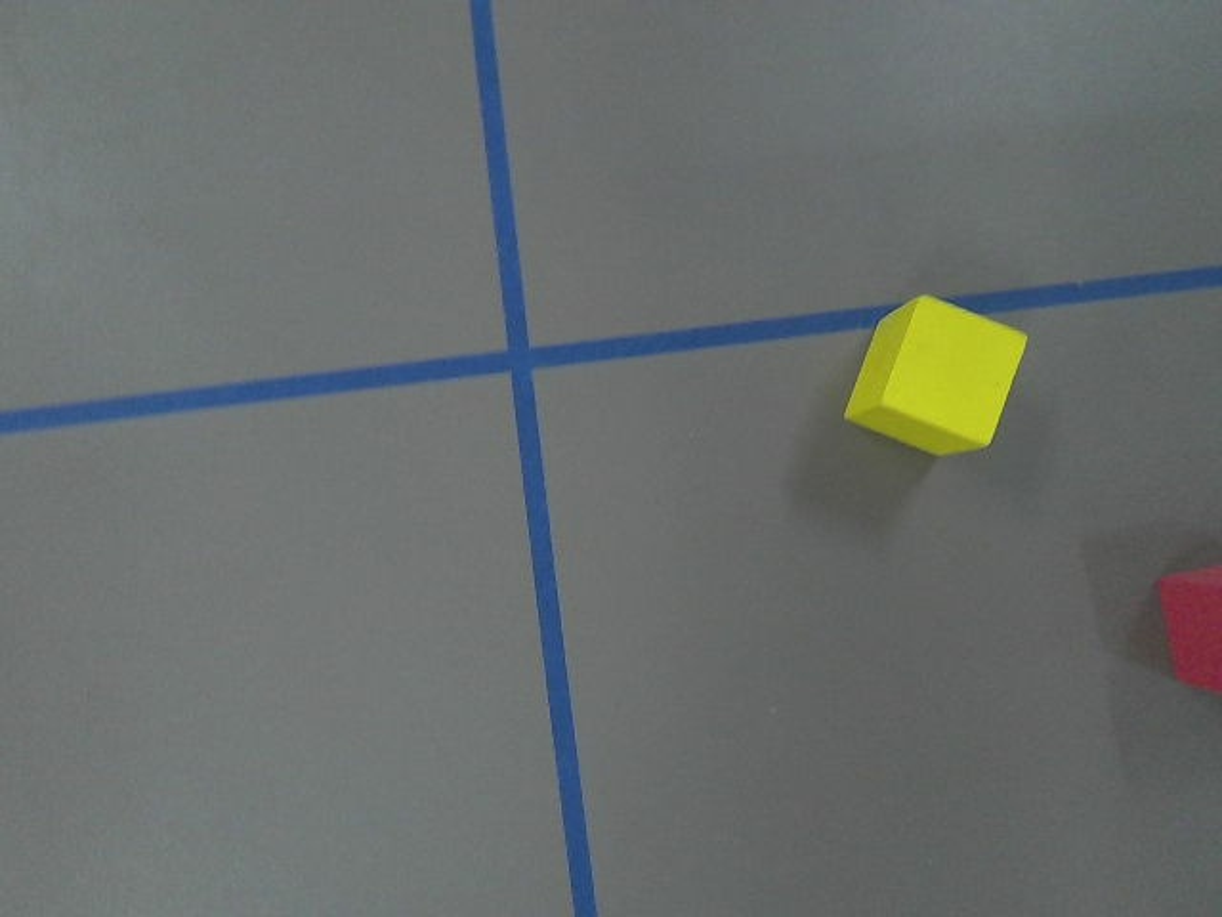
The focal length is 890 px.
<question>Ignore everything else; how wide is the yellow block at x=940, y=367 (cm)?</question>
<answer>6.0 cm</answer>
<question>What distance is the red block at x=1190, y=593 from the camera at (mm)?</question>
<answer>392 mm</answer>
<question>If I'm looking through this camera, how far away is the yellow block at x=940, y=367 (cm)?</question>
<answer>36.5 cm</answer>
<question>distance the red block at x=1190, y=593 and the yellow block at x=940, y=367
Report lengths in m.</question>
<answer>0.158 m</answer>
